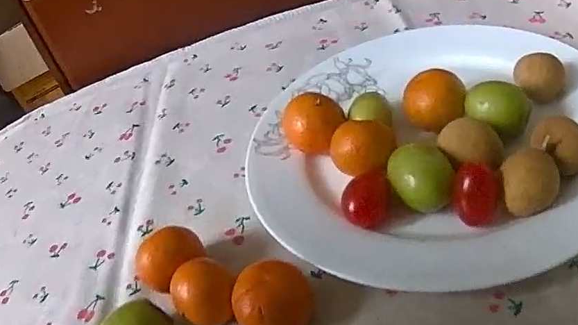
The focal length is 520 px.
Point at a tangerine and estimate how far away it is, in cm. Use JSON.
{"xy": [310, 117], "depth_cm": 25.9}
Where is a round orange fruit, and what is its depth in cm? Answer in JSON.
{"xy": [272, 293], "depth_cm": 19.9}
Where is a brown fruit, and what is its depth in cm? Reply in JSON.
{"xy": [561, 136], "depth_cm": 19.7}
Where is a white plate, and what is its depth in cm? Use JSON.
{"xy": [426, 252], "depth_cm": 20.4}
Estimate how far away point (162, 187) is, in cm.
30.8
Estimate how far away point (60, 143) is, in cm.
40.1
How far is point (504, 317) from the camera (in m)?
0.182
